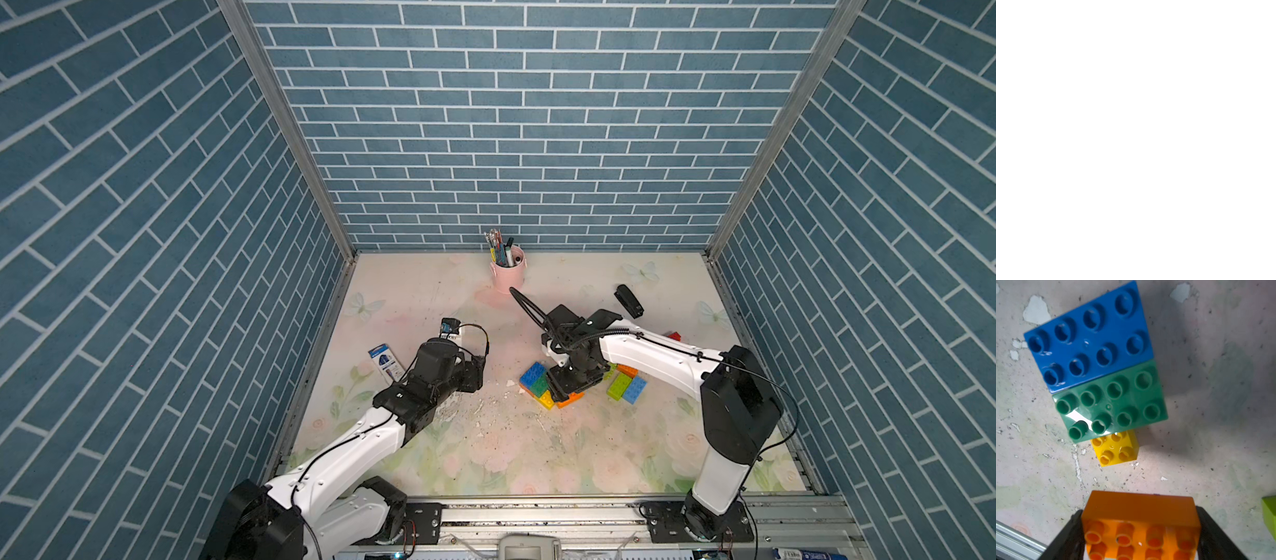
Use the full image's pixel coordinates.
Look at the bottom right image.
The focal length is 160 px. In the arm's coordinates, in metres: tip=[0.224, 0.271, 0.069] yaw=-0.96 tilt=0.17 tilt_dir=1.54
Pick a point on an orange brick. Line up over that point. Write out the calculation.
Orange brick: pixel (1137, 505)
Spot straight below the gripper: (1136, 514)
Offset right in the image ≈ 0.001 m
Offset up in the image ≈ 0.012 m
Image right, in the arm's axes = (cos(yaw), sin(yaw)) = (cos(-0.96), sin(-0.96)) = (0.574, -0.819)
Image up, in the arm's axes = (-sin(yaw), cos(yaw)) = (0.819, 0.574)
Move = offset right × image right + offset up × image up = 0.001 × (0.574, -0.819) + 0.012 × (0.819, 0.574) = (0.010, 0.006) m
Target = tip + move = (0.224, 0.271) + (0.010, 0.006) = (0.234, 0.277) m
Distance to move = √(0.010² + 0.006²) = 0.012 m
Lined up before the move (within 0.02 m)? 0.012 < 0.02, so yes
